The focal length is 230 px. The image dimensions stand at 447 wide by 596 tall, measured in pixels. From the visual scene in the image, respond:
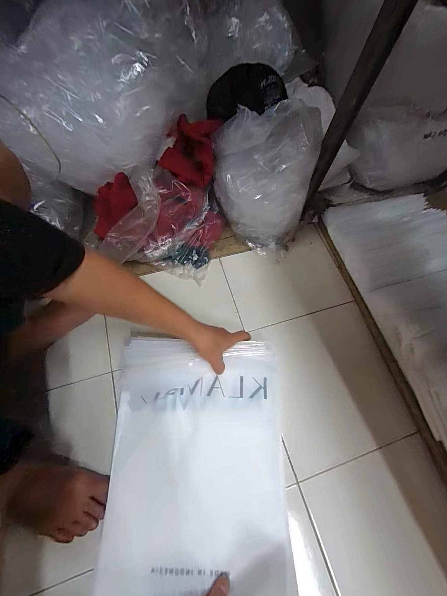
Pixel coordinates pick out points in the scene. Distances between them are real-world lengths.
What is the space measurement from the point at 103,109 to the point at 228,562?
0.80 m

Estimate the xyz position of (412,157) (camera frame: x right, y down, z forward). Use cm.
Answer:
(53.6, -39.9, 66.0)

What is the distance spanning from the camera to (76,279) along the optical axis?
27.9 centimetres

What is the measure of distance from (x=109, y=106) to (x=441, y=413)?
0.84 metres

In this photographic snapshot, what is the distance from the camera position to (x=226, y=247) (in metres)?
0.62

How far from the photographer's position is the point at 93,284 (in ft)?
0.95

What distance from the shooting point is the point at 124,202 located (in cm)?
54.8

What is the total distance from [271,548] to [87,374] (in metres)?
0.46

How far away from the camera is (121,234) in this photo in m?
0.52

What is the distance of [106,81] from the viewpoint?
409 millimetres

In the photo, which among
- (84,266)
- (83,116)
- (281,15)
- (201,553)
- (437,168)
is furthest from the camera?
(437,168)

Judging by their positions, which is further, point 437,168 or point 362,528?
point 437,168

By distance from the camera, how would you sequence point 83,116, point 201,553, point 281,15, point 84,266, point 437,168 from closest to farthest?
1. point 84,266
2. point 201,553
3. point 83,116
4. point 281,15
5. point 437,168

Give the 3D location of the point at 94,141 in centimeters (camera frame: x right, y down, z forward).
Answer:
(-25.1, -30.6, 45.4)

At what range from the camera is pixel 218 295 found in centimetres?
58.1

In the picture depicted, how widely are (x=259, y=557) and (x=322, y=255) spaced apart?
0.61m

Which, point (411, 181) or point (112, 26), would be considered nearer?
point (112, 26)

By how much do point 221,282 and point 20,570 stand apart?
0.61 m

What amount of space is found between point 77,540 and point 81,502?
6.3 cm

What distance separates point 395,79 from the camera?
513 mm

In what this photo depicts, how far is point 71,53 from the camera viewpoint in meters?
0.39

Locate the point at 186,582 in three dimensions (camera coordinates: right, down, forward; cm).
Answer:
(-5.7, 43.6, 35.6)

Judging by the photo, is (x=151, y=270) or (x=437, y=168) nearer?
(x=151, y=270)
